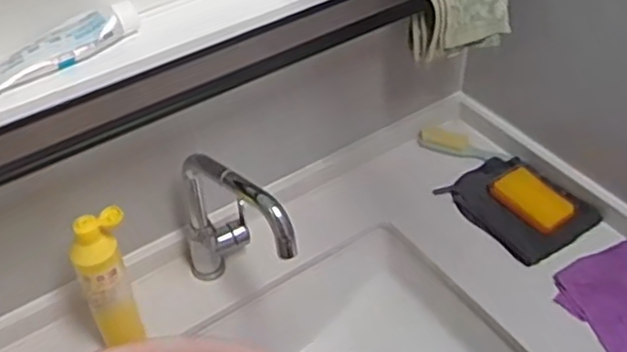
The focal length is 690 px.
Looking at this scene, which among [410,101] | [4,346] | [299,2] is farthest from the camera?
[410,101]

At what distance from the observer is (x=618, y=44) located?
88.6 cm

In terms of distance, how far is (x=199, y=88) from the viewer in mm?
972

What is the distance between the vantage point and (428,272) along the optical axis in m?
1.000

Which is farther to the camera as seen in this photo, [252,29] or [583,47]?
[583,47]

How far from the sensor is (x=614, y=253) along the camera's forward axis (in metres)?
0.961

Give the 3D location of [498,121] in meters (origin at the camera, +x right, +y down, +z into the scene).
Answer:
(0.298, -0.088, 1.128)

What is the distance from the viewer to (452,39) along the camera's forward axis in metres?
0.911

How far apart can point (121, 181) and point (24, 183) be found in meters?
0.132

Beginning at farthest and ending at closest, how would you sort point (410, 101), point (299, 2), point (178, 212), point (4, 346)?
point (410, 101)
point (178, 212)
point (4, 346)
point (299, 2)

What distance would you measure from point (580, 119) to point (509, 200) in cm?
15.4

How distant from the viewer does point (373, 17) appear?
0.916m

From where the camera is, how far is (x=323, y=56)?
41.38 inches

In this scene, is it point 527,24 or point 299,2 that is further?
point 527,24

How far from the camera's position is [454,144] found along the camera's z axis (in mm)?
1150

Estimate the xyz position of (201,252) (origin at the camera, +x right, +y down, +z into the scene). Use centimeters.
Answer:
(-15.5, 10.5, 95.3)

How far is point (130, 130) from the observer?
3.148ft

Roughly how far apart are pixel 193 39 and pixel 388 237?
1.397ft

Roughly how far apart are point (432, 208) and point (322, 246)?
6.87 inches

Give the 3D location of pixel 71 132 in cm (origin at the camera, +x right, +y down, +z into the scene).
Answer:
(-31.6, -5.6, 88.8)

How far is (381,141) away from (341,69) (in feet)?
0.444

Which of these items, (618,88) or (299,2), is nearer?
(299,2)

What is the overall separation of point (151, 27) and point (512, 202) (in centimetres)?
57.0
